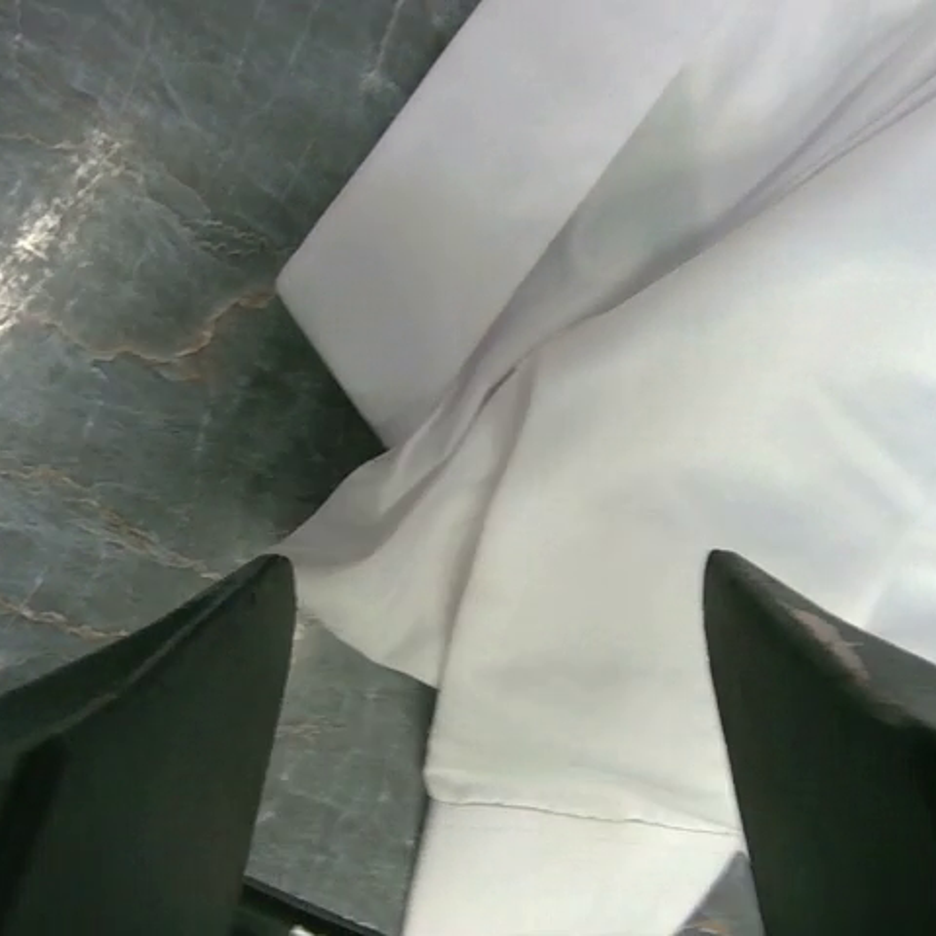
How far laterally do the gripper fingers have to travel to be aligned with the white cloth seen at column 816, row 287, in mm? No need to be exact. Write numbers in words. eighty-one millimetres to the right
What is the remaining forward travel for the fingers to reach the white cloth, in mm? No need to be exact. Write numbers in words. eighty-nine millimetres
